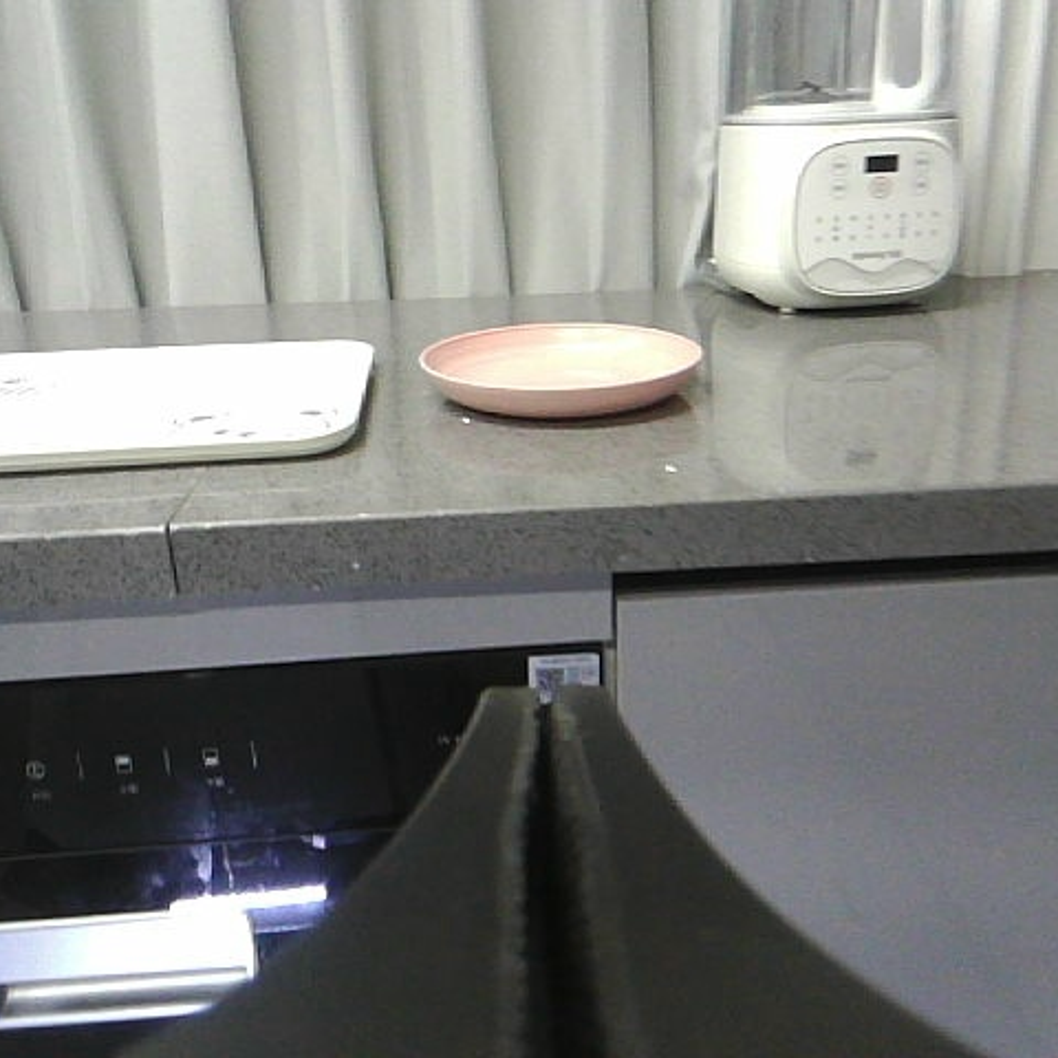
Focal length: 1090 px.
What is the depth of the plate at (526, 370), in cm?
77.8
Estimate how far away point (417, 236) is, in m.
1.150
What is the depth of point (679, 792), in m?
0.638
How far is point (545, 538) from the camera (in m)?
0.567
